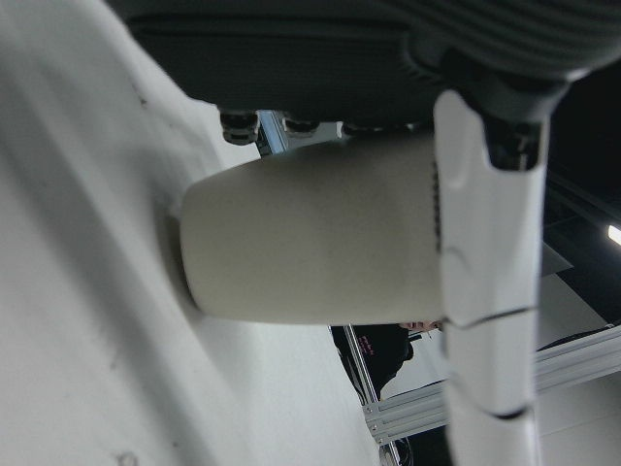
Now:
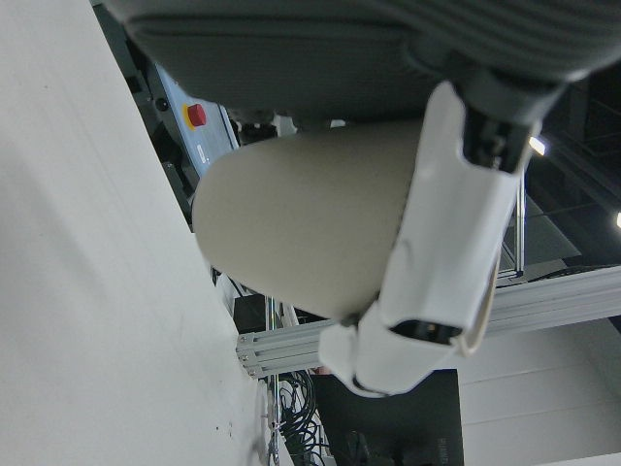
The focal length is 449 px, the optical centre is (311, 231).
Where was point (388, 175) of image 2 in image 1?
moved
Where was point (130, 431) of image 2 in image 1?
out of view
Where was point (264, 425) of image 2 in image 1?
out of view
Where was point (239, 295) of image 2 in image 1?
hidden
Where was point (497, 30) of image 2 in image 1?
on the gripper
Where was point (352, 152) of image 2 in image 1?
moved
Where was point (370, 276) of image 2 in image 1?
moved
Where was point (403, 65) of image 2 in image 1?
on the gripper
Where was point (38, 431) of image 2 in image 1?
out of view
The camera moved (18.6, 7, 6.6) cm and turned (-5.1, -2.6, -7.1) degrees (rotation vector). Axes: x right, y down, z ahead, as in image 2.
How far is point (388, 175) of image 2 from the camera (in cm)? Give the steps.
Match in image 1: it moved, so can't triangulate
Depth by eye ~ 10.5 cm
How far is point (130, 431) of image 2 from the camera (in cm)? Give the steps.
Match in image 1: out of view, so can't triangulate
Depth by eye ~ 36.5 cm
